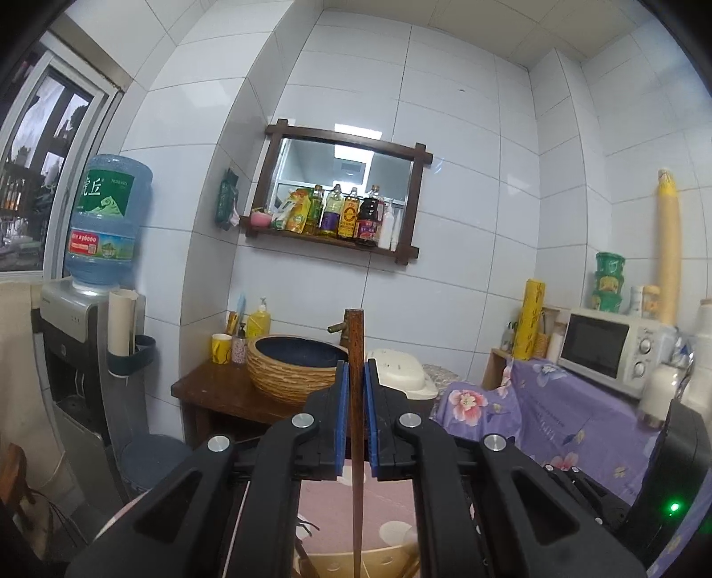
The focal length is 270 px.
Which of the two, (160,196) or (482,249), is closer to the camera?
(160,196)

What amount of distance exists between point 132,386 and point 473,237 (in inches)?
60.76

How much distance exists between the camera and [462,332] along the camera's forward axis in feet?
4.044

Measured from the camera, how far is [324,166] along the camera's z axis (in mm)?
1130

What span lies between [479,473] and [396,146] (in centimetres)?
127.5

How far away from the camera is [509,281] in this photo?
1.232 meters

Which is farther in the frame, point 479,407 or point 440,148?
point 440,148

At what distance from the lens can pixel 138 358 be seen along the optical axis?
0.580 m

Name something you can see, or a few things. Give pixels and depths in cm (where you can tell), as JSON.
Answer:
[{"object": "utensil holder", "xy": [347, 562]}, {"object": "chopstick", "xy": [356, 400], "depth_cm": 11.2}]

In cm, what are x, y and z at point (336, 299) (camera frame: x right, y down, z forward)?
(-8.8, 0.4, 117.2)

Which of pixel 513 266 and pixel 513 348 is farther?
pixel 513 266

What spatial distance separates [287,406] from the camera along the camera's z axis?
2.540 feet

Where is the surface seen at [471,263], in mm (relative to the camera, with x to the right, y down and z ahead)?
(542, -166, 1208)

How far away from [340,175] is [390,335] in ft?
2.481

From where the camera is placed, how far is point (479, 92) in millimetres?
1133

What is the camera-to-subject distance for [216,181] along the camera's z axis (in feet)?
2.561

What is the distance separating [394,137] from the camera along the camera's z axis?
3.713 feet

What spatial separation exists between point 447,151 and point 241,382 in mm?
1355
